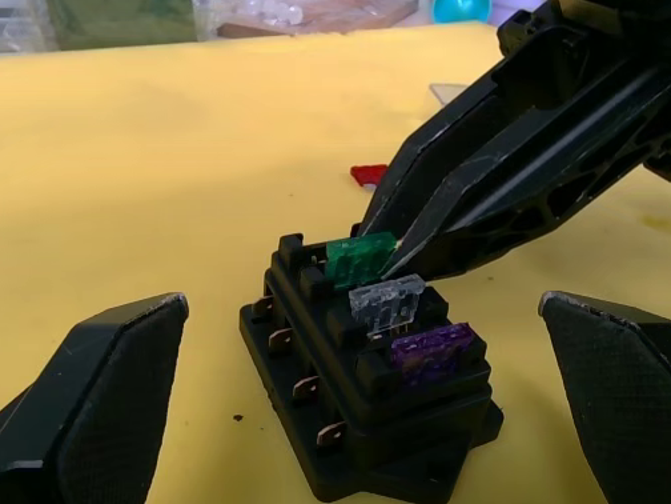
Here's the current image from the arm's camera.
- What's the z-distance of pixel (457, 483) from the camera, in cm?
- roughly 12.5 cm
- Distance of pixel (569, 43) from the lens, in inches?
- roughly 5.6 in
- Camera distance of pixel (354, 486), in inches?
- roughly 4.6 in
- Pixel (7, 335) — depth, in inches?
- roughly 5.8 in
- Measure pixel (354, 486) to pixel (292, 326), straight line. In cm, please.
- roughly 4.1 cm
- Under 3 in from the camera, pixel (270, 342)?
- no
